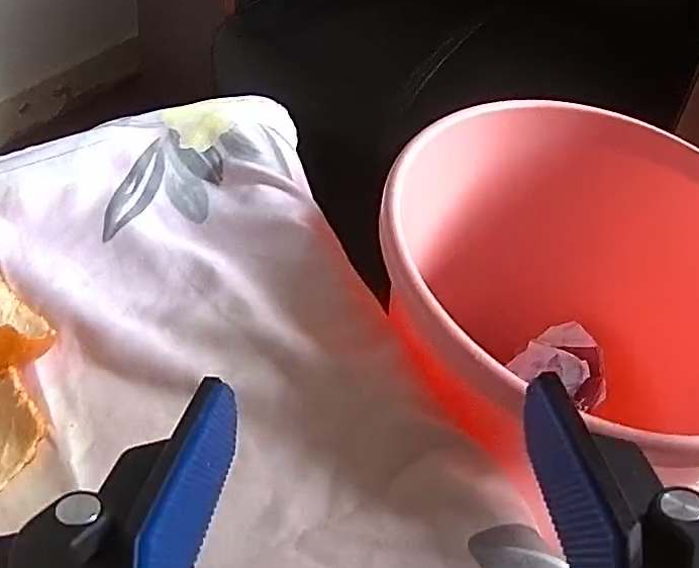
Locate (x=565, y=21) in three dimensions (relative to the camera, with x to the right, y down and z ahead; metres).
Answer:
(0.309, -0.374, 0.802)

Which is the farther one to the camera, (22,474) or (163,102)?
(163,102)

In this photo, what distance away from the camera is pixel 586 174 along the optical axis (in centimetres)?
34.4

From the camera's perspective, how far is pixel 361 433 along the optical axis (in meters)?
0.219

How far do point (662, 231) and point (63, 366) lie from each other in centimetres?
32.6

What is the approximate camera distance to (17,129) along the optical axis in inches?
41.58

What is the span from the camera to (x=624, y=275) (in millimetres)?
365

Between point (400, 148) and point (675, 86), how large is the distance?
381mm

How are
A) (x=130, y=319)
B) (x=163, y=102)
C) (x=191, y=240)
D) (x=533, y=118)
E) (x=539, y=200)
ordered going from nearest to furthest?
(x=130, y=319) → (x=191, y=240) → (x=533, y=118) → (x=539, y=200) → (x=163, y=102)

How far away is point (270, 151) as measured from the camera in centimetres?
31.4

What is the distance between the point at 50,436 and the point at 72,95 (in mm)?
1114

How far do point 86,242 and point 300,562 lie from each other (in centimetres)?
17.2

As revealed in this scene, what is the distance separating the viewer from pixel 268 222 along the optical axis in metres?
0.284

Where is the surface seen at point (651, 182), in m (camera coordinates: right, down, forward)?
(0.177, -0.057, 0.332)

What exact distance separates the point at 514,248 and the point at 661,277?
0.095 m

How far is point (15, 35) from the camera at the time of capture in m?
0.978

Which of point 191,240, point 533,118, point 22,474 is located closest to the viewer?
point 22,474

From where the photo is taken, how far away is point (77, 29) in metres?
1.092

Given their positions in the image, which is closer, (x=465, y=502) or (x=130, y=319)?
(x=465, y=502)

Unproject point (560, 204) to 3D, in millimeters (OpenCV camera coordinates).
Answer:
(126, -47, 358)

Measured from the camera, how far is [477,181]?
331mm

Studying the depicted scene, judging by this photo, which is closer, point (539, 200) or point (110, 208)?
point (110, 208)

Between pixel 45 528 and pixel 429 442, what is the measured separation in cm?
15.8
